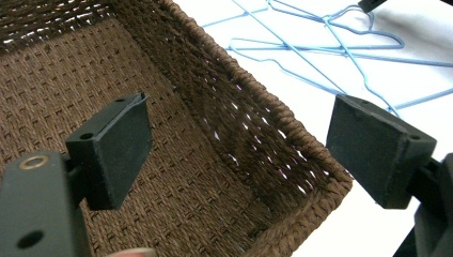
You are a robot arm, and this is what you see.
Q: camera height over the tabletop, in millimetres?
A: Around 224 millimeters.
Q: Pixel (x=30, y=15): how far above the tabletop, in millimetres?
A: Around 32 millimeters.
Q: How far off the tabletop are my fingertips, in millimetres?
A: Around 135 millimeters.
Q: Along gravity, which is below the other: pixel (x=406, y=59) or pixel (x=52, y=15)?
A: Pixel (x=406, y=59).
